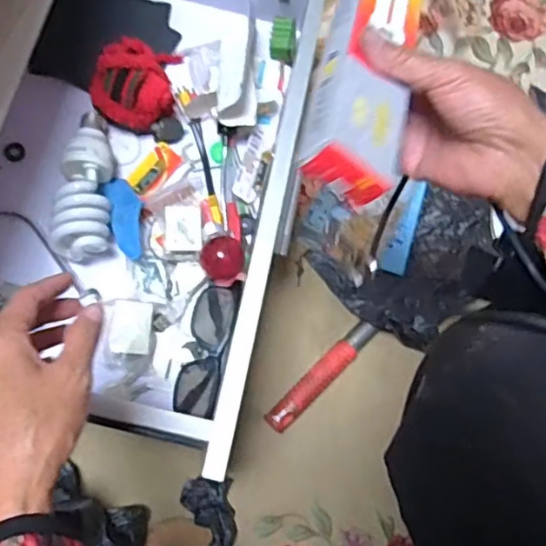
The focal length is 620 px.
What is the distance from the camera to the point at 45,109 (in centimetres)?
64.2

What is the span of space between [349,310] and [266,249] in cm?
22.5

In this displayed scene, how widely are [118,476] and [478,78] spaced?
0.521 m

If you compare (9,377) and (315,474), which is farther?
(315,474)

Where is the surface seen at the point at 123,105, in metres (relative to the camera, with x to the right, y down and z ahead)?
(-0.151, -0.168, 0.612)

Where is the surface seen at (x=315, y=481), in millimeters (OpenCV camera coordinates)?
(44, 222, 672)

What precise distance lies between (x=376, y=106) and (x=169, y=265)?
0.324 meters

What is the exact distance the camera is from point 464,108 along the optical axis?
1.149ft

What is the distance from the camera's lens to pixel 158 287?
2.019ft

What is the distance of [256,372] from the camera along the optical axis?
704mm

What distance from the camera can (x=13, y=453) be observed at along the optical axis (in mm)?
306

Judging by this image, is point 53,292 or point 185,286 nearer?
point 53,292

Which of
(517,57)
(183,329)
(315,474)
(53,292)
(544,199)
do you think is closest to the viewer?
(544,199)

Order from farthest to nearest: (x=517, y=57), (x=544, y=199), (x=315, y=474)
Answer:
(x=517, y=57), (x=315, y=474), (x=544, y=199)

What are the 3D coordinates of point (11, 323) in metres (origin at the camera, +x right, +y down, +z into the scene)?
(-0.151, 0.029, 0.351)

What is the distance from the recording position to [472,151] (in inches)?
14.34

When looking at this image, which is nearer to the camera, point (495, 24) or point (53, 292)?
point (53, 292)

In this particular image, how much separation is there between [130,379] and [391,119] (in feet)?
1.203

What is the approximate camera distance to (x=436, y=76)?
1.166 ft

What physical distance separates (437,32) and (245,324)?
1.866 ft

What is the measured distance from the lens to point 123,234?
600 mm

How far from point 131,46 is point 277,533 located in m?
0.517

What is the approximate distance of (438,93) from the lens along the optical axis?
1.169 ft
